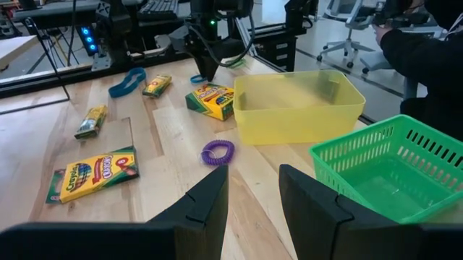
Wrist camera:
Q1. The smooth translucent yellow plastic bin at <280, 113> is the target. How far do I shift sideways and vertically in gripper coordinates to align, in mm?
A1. right by 54; down by 30

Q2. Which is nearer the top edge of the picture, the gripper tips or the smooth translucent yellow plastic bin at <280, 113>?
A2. the smooth translucent yellow plastic bin at <280, 113>

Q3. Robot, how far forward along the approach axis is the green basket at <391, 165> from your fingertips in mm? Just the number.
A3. 181

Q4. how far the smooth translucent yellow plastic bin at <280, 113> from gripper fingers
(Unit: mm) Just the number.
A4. 225

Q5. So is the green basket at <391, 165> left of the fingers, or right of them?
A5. right

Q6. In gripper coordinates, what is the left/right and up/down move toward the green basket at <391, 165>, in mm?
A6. right by 201; down by 93

